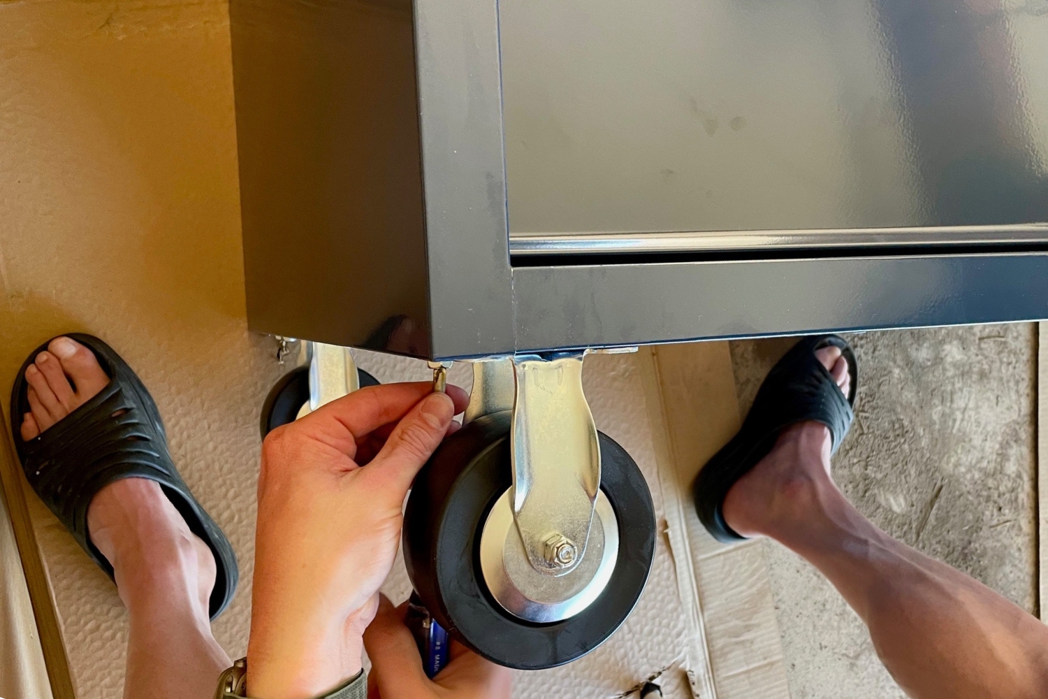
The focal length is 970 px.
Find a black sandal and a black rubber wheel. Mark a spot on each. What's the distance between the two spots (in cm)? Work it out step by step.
Black sandal: at (111, 460), depth ≈ 77.8 cm
Black rubber wheel: at (458, 548), depth ≈ 50.5 cm
Offset across the image ≈ 29.6 cm
Depth offset = 77.8 − 50.5 = 27.3 cm
Straight-line distance = √(offset across the image² + depth offset²) = √(29.6² + 27.3²) = 40.3 cm
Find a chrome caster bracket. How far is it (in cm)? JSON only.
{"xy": [545, 453], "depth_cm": 51.5}
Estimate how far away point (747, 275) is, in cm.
51.0
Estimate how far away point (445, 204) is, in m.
0.451
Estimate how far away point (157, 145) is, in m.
0.784
